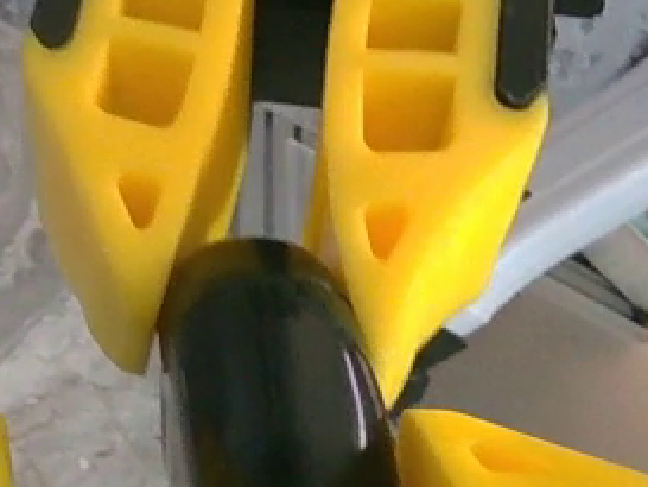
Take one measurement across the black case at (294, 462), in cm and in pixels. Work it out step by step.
True size ≈ 2.1 cm
Endpoints: (170, 475), (392, 452)
Size in the image = √((392 − 170)² + (475 − 452)²) = 223 px
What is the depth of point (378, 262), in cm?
10.1
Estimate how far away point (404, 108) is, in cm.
11.3
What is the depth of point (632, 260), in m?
0.897
